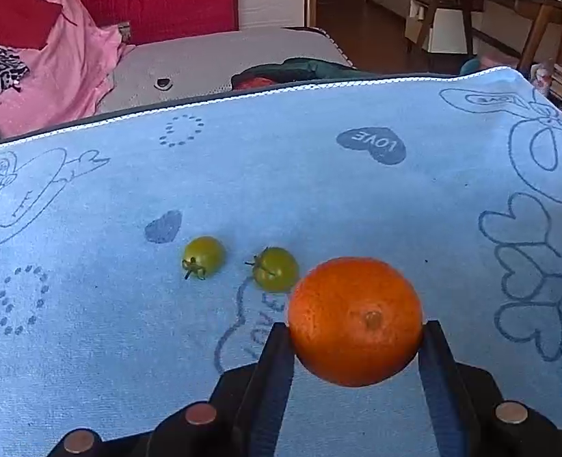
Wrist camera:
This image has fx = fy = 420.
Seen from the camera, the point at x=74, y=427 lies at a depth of 21 centimetres.
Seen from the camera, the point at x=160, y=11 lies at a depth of 267 centimetres.
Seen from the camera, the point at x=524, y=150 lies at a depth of 38 centimetres.
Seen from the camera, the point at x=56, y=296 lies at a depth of 28 centimetres.
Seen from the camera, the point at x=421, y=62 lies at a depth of 278 centimetres.
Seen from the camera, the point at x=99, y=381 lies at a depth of 23 centimetres.
